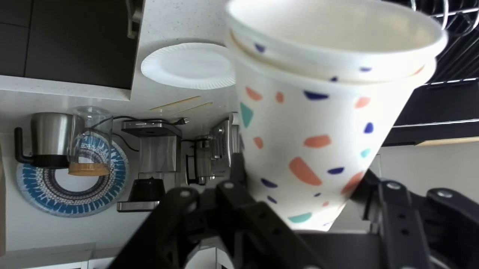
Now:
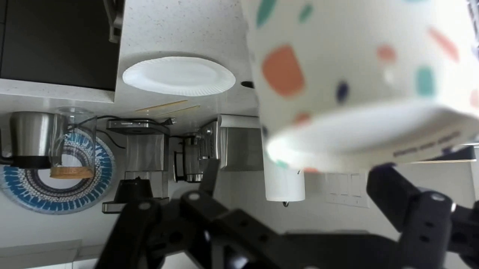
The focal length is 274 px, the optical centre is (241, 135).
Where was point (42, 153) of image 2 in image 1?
[61, 152]
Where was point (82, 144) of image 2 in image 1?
[98, 147]
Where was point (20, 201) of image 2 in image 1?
[37, 204]
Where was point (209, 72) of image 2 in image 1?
[223, 61]
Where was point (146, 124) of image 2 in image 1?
[160, 124]
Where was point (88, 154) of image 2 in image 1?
[103, 157]
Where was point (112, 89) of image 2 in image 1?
[128, 88]
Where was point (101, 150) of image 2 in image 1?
[116, 153]
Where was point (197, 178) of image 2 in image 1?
[209, 180]
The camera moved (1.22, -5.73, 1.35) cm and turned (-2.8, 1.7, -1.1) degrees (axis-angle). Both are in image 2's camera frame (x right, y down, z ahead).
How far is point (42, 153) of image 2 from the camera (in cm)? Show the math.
Same point in image 1: (61, 152)
Lens distortion: small
Corrected for the turn = (61, 152) rotated by (2.8, -1.7, 1.1) degrees = (49, 135)
Disparity in y = 135 - 153 = -18 px
Pixels from centre = 135 - 135 = 0 px
Depth = (focal length × move down - pixels from centre × move ahead) / disparity = (274 × (-5.73) - 0 × 1.35) / (-18) = (-1570.02 - 0) / (-18) = -1570.02 / (-18) = 87.2 cm
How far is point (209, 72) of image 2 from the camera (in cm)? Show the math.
Same point in image 1: (223, 61)
Lens distortion: small
Corrected for the turn = (223, 61) rotated by (2.8, -1.7, 1.1) degrees = (216, 46)
Disparity in y = 46 - 72 = -26 px
Pixels from centre = 46 - 135 = -89 px
Depth = (focal length × move down - pixels from centre × move ahead) / disparity = (274 × (-5.73) - (-89) × 1.35) / (-26) = (-1570.02 - (-120.15)) / (-26) = -1449.87 / (-26) = 55.8 cm
